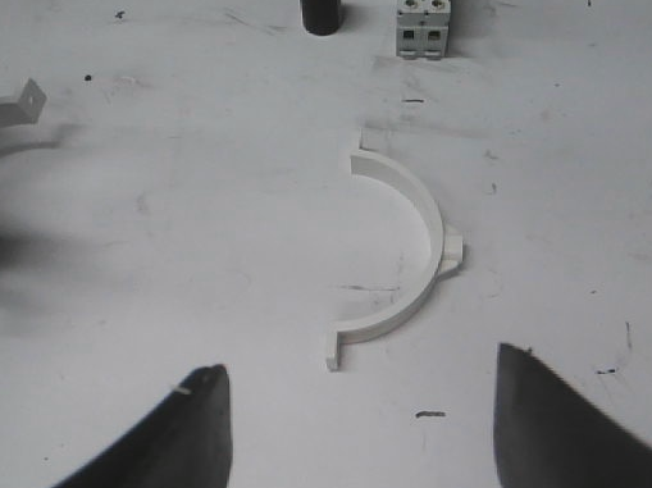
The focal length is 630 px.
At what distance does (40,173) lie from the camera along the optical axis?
0.427 metres

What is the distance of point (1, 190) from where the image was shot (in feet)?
1.387

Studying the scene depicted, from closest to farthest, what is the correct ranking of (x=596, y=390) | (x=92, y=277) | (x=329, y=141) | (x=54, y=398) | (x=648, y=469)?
(x=648, y=469) → (x=596, y=390) → (x=54, y=398) → (x=92, y=277) → (x=329, y=141)

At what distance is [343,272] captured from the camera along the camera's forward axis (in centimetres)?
37.7

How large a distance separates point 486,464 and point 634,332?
0.112 metres

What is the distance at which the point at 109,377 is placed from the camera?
1.169 ft

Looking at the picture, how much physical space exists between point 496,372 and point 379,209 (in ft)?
0.401

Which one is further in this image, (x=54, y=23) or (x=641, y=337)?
(x=54, y=23)

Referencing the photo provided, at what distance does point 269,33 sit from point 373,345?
10.10 inches

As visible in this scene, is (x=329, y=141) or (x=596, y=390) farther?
(x=329, y=141)

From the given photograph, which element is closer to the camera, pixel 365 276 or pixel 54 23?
pixel 365 276

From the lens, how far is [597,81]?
1.415 ft

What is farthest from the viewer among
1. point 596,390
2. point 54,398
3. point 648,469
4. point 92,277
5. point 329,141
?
point 329,141

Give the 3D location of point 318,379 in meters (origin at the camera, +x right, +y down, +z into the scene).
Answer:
(-0.004, 0.074, 0.346)

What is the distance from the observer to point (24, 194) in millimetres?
420

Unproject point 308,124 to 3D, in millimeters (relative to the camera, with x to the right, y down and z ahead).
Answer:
(-12, -82, 433)

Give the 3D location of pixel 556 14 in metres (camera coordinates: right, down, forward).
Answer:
(0.172, -0.171, 0.465)

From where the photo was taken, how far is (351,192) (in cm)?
40.4

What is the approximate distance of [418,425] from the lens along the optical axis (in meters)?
0.330

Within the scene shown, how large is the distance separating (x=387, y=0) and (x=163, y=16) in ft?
0.568

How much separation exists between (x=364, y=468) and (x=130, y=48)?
1.132 ft

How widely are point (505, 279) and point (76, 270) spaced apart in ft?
0.841

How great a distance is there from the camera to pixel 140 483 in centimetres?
7.8
